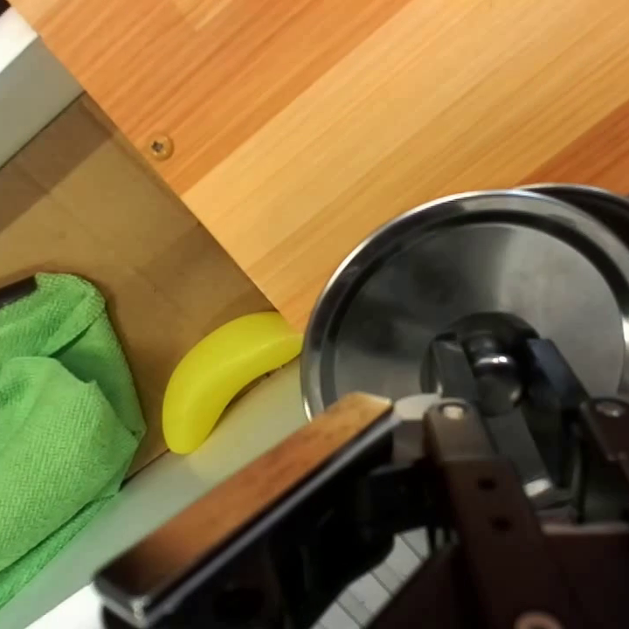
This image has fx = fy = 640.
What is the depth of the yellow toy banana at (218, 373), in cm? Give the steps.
Actual span ≈ 3.0 cm
Edge pixels: (194, 347), (238, 395)
Span in pixels = √((238 - 194)² + (395 - 347)²) = 65 px
Distance = focal length × actual span / span in pixels = 640 × 3.0 / 65 = 29.5 cm
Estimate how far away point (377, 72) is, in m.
0.184
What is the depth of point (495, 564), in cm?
7.8
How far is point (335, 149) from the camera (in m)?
0.191
